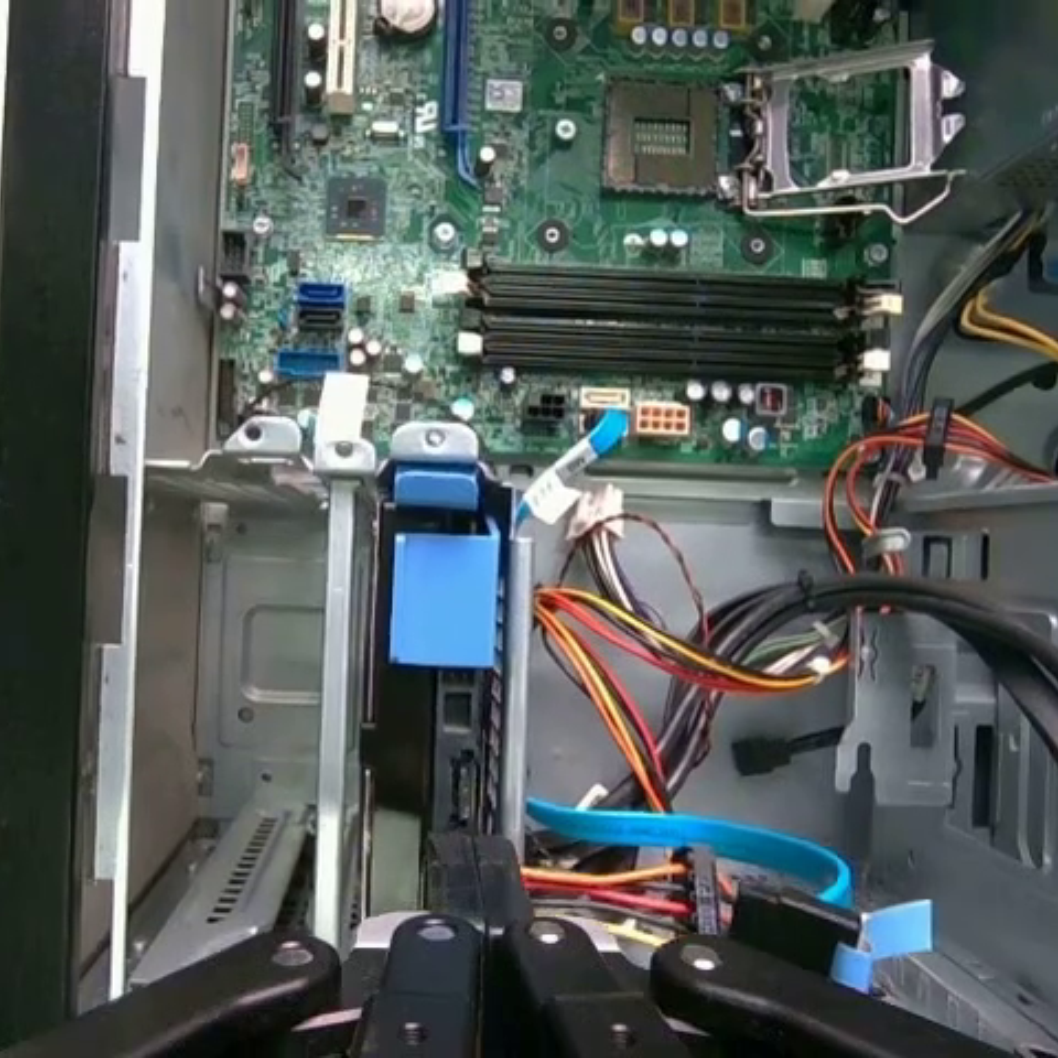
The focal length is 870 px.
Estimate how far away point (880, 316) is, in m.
0.30
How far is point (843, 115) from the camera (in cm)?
31.6
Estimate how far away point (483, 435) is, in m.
0.32
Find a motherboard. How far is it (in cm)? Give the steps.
Position in the image: (486, 214)
Opposite edges: (221, 234), (891, 234)
Span in pixels = 891 - 221 = 670 px
Actual span: about 24.3 cm
Distance from the camera = focal length * actual span / span in pixels = 870 * 24.3 / 670 = 31.6 cm
